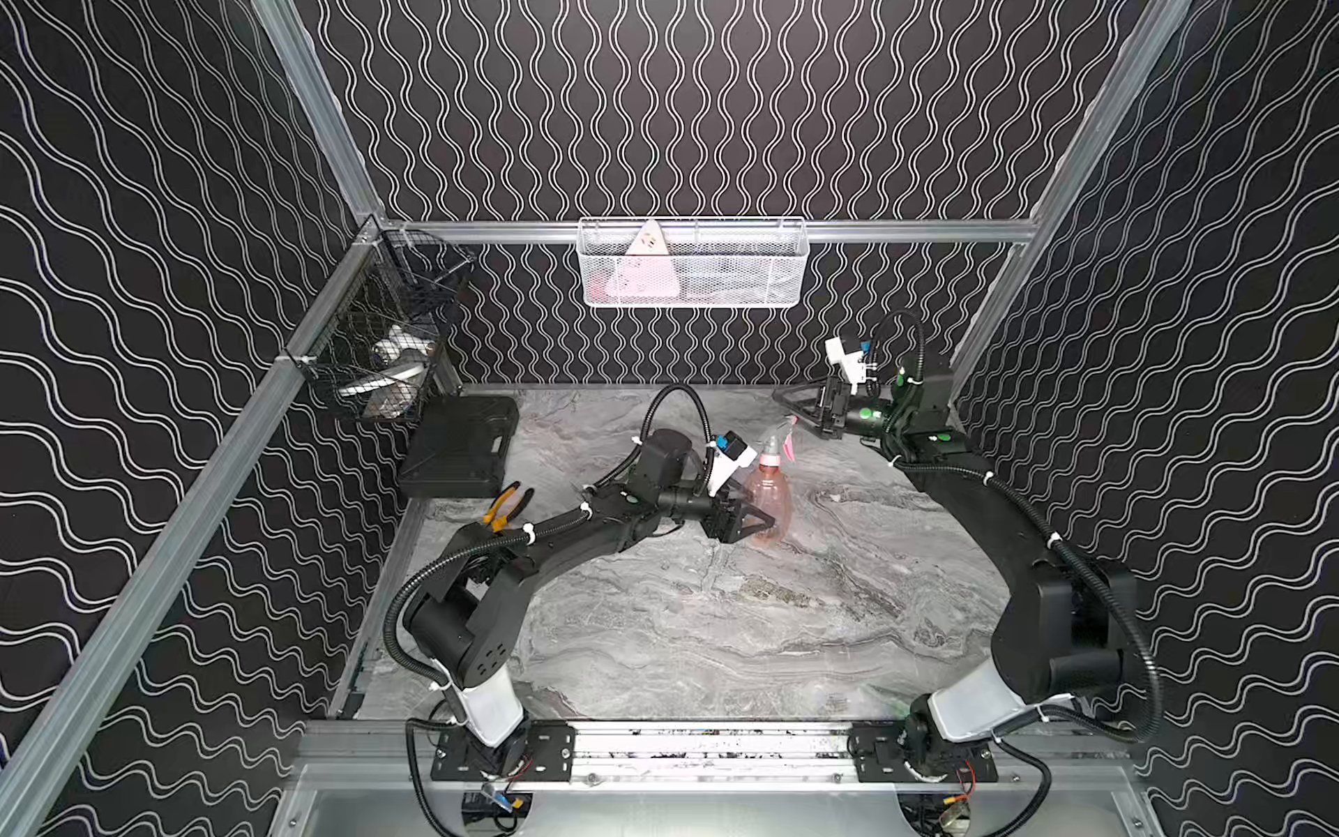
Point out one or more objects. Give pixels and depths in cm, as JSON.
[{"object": "pink triangle card", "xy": [644, 268], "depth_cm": 91.6}, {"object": "black plastic case", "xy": [460, 444], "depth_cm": 105.8}, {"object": "white items in basket", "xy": [401, 360], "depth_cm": 88.5}, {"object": "black wire mesh basket", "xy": [376, 351], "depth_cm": 85.9}]
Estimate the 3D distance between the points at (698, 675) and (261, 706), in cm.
60.7
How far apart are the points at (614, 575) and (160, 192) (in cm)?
76.9
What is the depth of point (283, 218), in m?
0.733
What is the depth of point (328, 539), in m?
0.826
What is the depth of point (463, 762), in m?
0.746
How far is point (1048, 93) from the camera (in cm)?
79.8
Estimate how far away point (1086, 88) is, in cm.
79.6
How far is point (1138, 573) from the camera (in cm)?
73.7
